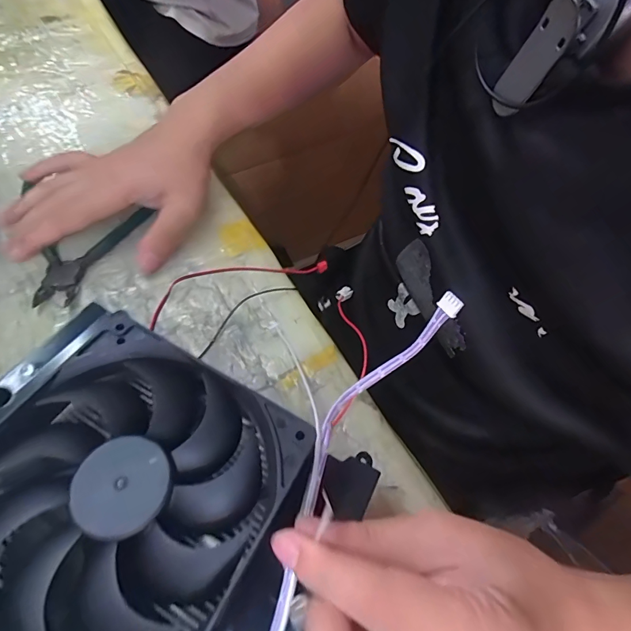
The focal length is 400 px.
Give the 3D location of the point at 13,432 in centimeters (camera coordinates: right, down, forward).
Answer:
(-12.7, 4.9, 17.5)

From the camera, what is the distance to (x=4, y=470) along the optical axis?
0.551ft

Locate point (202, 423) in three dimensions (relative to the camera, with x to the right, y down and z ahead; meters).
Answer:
(-0.053, 0.050, 0.192)

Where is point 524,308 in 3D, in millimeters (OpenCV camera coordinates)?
(114, -4, 217)

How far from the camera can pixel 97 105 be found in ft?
1.359

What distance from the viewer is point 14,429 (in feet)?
0.576

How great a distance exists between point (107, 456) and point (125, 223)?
8.66 inches

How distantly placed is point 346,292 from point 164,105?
0.290m

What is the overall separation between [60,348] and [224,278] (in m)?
0.127

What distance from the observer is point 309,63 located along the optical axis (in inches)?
14.97

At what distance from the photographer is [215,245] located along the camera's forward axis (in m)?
0.337

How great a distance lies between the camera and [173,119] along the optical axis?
32.2 cm

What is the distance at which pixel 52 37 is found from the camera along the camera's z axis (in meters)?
0.474

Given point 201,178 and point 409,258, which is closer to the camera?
point 409,258

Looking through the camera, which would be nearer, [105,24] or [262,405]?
[262,405]

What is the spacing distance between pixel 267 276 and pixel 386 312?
0.100 m

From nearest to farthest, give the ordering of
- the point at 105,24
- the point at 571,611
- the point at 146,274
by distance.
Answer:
the point at 571,611 < the point at 146,274 < the point at 105,24

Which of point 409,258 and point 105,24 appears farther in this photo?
point 105,24

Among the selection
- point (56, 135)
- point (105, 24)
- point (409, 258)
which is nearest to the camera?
point (409, 258)

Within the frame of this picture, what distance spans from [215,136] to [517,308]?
263 millimetres

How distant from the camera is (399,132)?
0.225 metres

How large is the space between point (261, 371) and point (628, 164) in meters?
0.229

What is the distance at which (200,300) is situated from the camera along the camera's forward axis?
0.309 m
